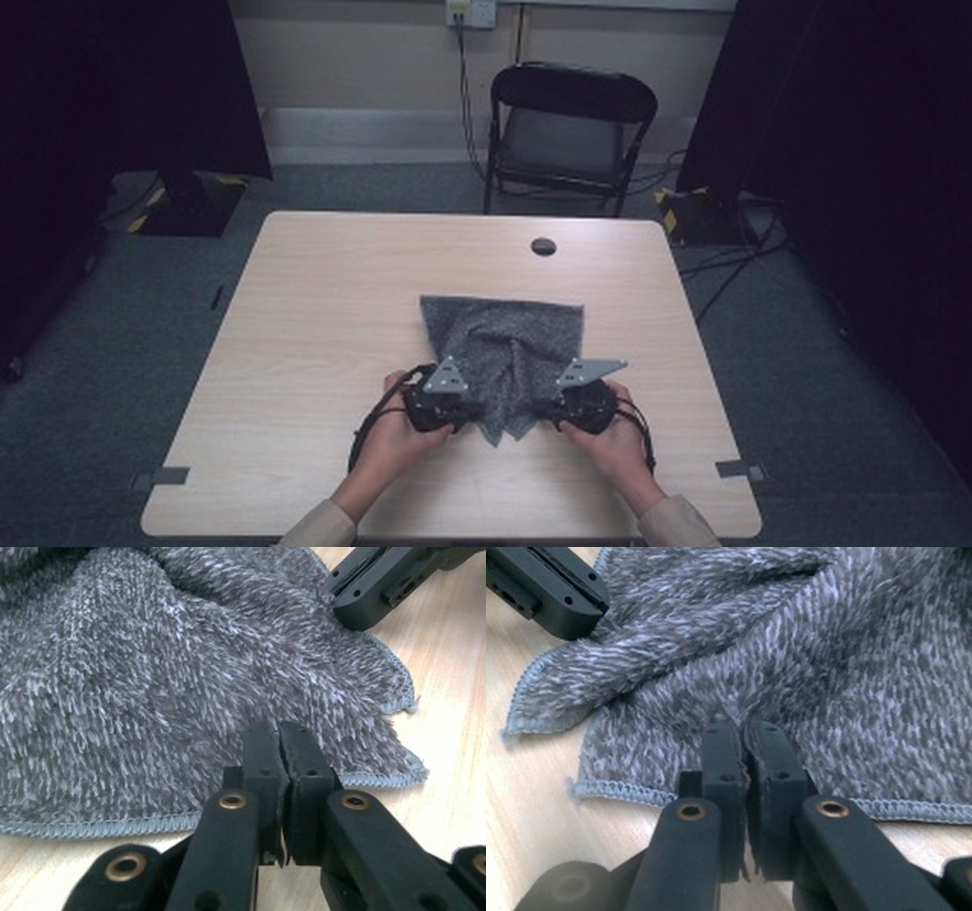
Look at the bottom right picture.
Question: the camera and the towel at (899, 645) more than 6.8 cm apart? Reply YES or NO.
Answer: YES.

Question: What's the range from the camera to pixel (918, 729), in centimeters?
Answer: 9.9 cm.

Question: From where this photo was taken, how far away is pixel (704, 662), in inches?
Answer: 4.3 in.

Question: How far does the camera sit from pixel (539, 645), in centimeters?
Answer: 14.7 cm.

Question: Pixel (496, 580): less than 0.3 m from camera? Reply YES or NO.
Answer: YES.

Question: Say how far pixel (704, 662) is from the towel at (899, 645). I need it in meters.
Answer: 0.059 m.

